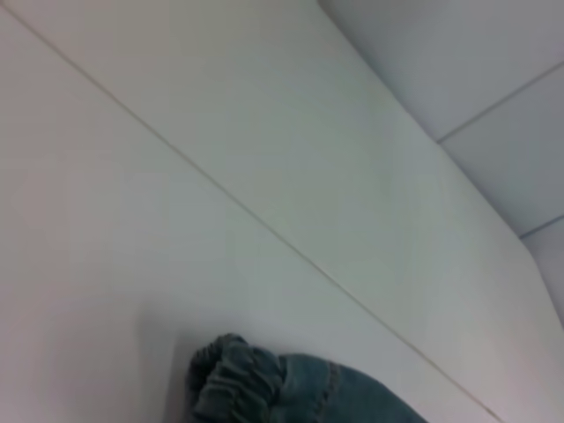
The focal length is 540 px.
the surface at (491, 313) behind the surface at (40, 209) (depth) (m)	0.46
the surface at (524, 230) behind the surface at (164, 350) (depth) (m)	0.87
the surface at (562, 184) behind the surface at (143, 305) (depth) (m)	0.79
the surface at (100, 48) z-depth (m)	0.35
